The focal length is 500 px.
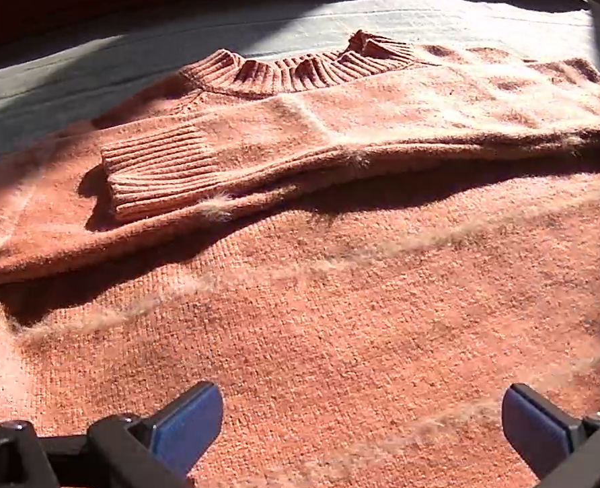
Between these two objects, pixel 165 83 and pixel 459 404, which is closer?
pixel 459 404

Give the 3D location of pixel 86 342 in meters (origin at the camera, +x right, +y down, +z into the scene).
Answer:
(-0.092, 0.040, 0.197)

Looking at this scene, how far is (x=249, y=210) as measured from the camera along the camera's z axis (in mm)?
241

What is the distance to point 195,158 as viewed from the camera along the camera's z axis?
27.3 centimetres

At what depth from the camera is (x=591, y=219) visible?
0.245m

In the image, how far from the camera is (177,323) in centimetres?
19.9

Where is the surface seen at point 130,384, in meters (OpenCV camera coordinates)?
(-0.066, 0.053, 0.181)

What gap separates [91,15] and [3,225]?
47.4 cm

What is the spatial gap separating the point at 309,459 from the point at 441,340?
7.4 centimetres

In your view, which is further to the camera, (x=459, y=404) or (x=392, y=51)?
(x=392, y=51)

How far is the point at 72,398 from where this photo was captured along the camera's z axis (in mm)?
178

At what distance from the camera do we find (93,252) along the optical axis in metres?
0.220

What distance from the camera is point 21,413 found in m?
0.170

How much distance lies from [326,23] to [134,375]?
0.447m

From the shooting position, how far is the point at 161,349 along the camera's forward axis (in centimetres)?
19.2

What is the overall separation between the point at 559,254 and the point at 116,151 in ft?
0.813

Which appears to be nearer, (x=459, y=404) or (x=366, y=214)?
(x=459, y=404)

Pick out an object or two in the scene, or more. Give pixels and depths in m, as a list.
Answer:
- sweater (368, 289): 0.214 m
